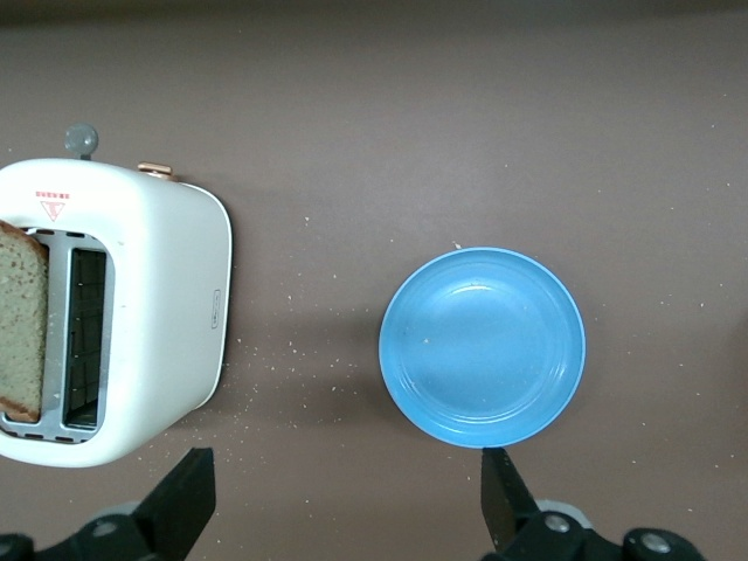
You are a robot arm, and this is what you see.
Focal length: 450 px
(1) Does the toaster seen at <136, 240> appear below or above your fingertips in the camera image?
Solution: above
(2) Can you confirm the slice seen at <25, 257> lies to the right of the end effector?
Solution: no
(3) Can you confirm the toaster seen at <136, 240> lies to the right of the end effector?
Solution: no
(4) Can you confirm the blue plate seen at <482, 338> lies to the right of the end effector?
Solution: yes
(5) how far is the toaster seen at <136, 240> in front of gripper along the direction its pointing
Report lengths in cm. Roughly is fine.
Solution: 15cm
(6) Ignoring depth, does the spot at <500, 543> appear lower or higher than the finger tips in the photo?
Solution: lower
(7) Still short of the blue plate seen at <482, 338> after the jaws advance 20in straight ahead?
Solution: no
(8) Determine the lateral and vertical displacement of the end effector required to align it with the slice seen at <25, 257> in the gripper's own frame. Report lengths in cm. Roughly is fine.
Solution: left by 23cm; up by 7cm
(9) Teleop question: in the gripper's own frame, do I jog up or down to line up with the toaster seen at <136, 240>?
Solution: up
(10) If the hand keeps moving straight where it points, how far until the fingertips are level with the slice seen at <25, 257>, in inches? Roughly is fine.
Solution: 6in
